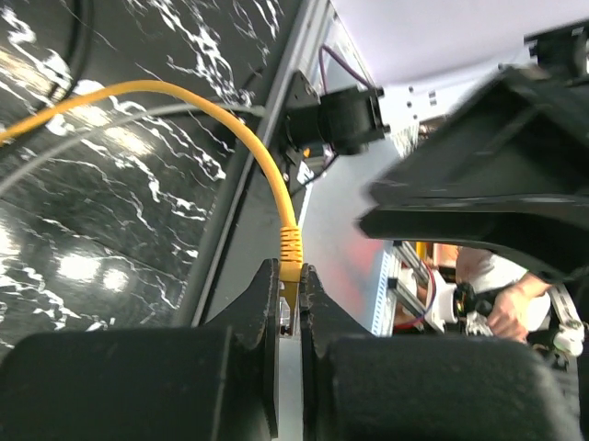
Prompt: Tell me if the yellow plug at (291, 246) is nearer to the camera than 8 centimetres. Yes or no?
Response: No

Prompt: the depth at the point at (211, 18) (cm)? Round it. Tell me briefly.
Response: Somewhere near 44 centimetres.

Prompt: Can you tell how far the point at (5, 302) is from the camera (cm)? Round it. Tell me briefly.
Response: Estimated at 26 centimetres.

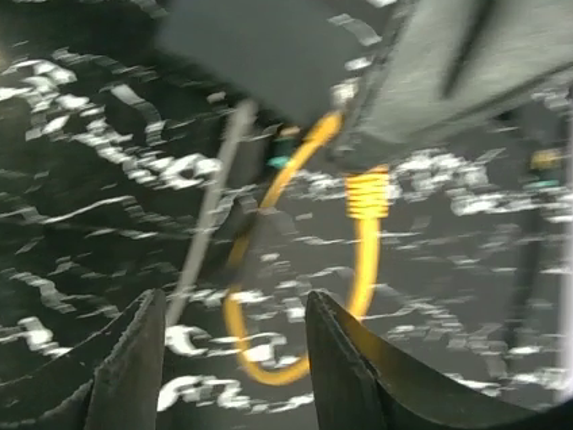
Prompt: Tell me if the flat black box at (265, 19) is nearer to the camera than 20 centimetres. Yes or no?
Response: No

Prompt: the depth at the point at (102, 183) (cm)? Round it. Tell me briefly.
Response: Somewhere near 37 centimetres.

Prompt: Can you tell how far the point at (247, 126) is from the camera (cm)? Round it. Tell me briefly.
Response: Estimated at 43 centimetres.

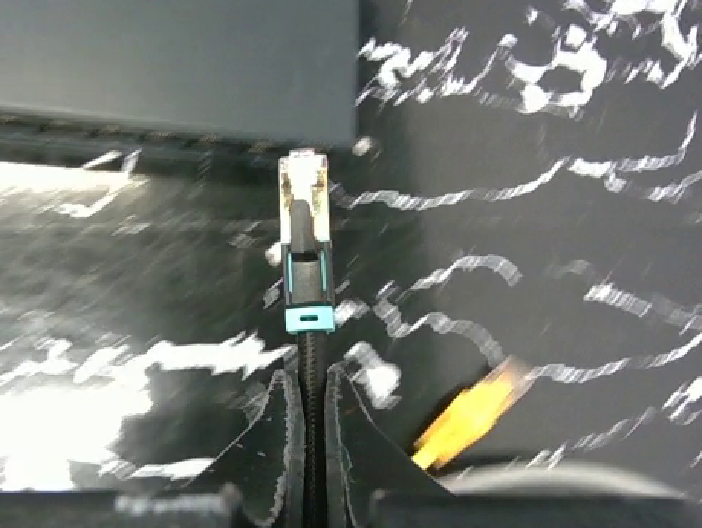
Prompt: Tell me if the point at (349, 184) is nearer to the camera than 40 centimetres. Yes or no?
Response: Yes

Prompt: the depth at the point at (470, 429) (cm)? Round it. Tell me briefly.
Response: Somewhere near 20 centimetres.

Prompt: Can you tell how far the plug at (306, 242) is from the camera (cm)? Round it. Tell me briefly.
Response: Estimated at 14 centimetres.

